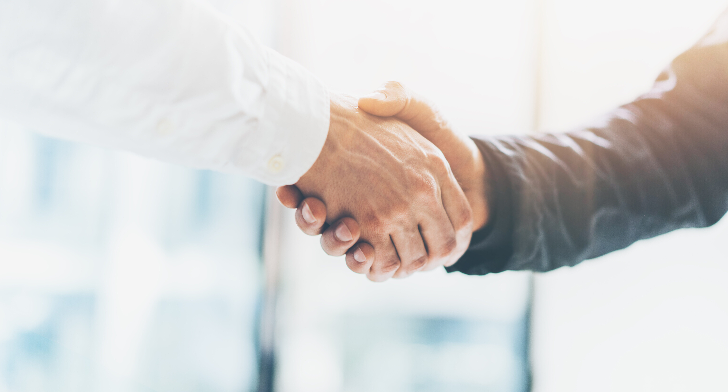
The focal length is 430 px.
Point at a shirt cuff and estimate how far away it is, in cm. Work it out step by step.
Location: (290, 122)
Endpoints: (283, 183), (298, 64)
Size in the image = sqrt((298 - 283)^2 + (183 - 64)^2) = 120 px
True size ≈ 8.5 cm
Distance from the camera = focal length * true size / size in the image = 430 * 8.5 / 120 = 30.5 cm
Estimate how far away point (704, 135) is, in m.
0.39
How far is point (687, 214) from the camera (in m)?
0.41
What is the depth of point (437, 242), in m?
0.40
